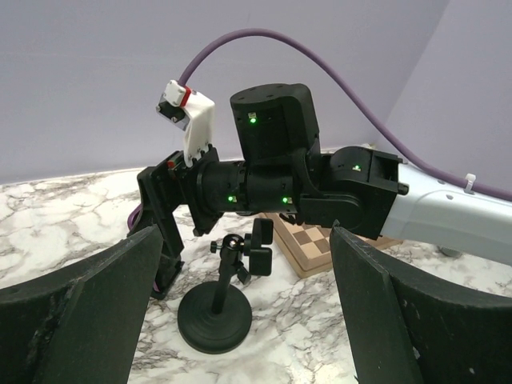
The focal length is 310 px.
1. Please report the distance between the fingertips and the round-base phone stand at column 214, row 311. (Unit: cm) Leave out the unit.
35.1
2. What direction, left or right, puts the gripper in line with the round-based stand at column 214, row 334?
left
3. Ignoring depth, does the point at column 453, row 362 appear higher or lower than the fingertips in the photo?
lower
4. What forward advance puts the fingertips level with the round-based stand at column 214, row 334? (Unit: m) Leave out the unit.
0.053
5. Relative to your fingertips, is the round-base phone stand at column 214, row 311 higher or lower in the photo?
lower
